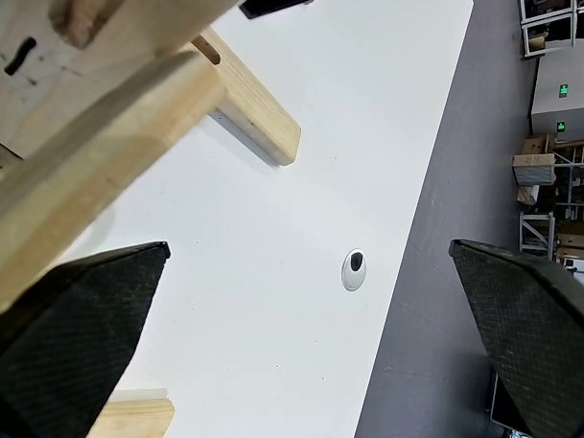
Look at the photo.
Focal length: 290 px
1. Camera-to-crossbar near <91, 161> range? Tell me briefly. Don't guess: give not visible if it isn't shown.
Close to 61 mm.
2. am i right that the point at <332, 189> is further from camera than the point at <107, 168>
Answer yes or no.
Yes.
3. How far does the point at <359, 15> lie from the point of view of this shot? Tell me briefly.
371 mm or so.
